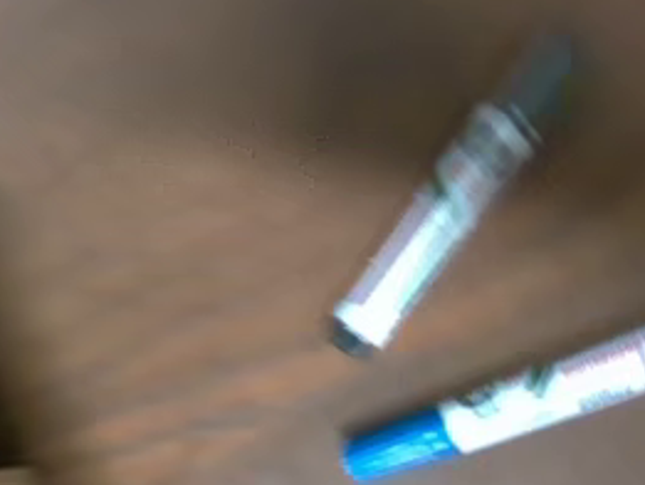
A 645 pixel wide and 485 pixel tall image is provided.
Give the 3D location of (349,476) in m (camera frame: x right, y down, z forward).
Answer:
(0.010, 0.086, 0.293)

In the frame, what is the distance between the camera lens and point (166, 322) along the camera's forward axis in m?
0.315

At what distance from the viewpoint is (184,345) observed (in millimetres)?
312

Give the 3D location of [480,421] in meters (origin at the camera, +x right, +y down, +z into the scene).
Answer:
(0.054, 0.062, 0.278)

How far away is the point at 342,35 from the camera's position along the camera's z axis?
331 millimetres

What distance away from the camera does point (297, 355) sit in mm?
305

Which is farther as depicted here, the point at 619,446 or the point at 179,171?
the point at 179,171

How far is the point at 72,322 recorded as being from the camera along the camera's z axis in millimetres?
321

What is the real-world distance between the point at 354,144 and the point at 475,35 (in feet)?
0.203

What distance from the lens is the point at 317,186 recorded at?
0.319 metres

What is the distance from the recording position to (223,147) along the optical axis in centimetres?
32.8

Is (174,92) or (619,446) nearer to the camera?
(619,446)

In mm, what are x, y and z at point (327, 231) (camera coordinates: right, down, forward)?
(1, -4, 314)

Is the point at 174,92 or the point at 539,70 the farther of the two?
the point at 174,92

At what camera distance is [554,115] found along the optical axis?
31.2 cm

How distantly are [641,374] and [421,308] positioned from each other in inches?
3.05

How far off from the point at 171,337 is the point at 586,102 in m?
0.180

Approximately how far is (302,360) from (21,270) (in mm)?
127

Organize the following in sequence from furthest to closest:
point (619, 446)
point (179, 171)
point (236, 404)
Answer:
point (179, 171) > point (236, 404) > point (619, 446)

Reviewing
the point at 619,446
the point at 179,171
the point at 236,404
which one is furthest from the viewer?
the point at 179,171

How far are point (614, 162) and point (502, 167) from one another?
39 mm

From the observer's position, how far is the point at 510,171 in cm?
30.9

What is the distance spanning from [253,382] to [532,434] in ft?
0.340
